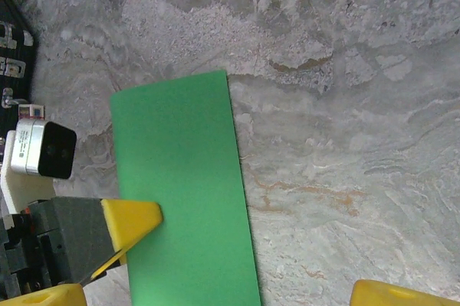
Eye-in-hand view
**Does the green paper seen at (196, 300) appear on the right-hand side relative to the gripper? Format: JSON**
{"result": false}

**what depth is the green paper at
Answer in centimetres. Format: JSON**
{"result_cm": 21.4}

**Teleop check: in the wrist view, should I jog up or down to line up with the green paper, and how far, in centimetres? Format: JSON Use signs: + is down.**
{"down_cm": 9.5}

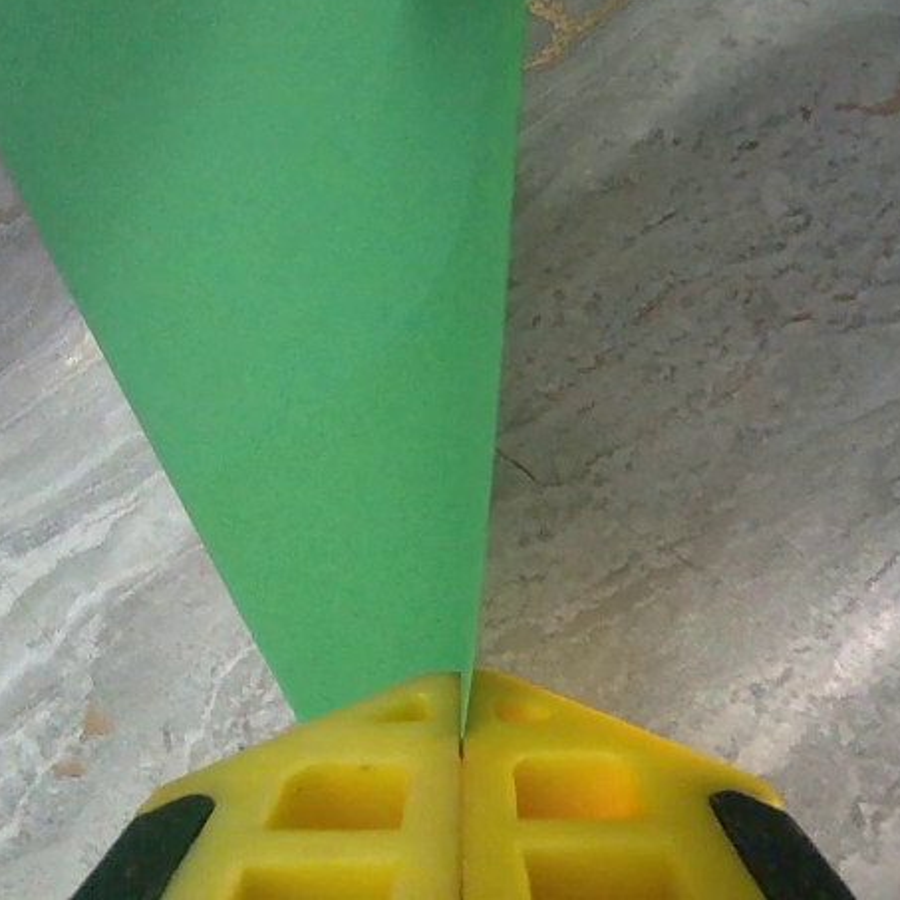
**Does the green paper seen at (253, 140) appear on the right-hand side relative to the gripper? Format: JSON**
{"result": false}

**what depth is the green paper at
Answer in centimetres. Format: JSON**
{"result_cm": 11.9}

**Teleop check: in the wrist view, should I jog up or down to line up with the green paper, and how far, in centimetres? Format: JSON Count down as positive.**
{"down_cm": -6.0}

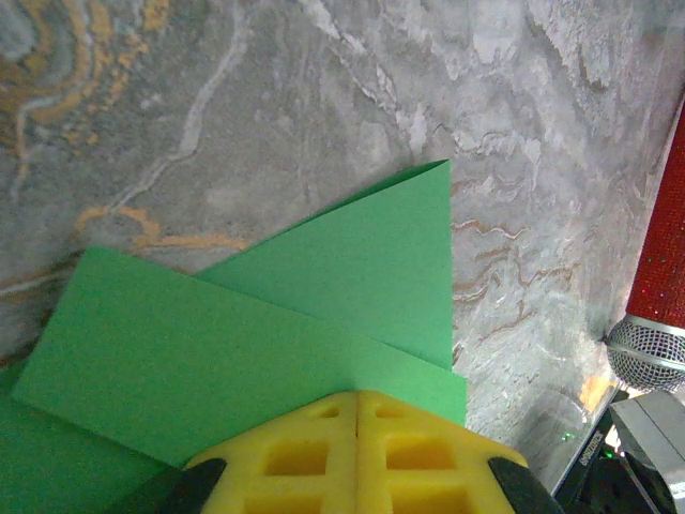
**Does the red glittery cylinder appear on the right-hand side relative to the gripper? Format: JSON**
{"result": true}

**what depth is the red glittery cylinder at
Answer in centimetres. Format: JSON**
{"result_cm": 26.1}

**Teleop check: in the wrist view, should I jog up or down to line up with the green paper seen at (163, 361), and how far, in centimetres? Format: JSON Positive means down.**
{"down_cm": -3.5}

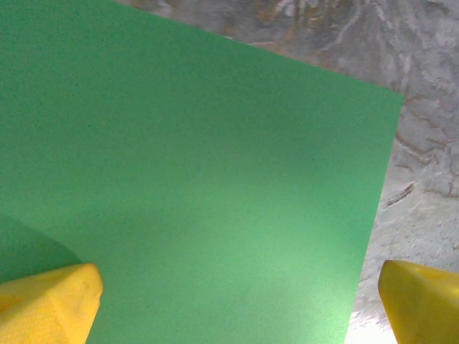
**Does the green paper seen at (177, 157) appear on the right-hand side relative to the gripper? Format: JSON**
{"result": false}

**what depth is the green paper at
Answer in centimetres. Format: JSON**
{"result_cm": 9.7}

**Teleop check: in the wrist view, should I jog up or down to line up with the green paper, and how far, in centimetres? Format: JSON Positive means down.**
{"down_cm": -3.4}

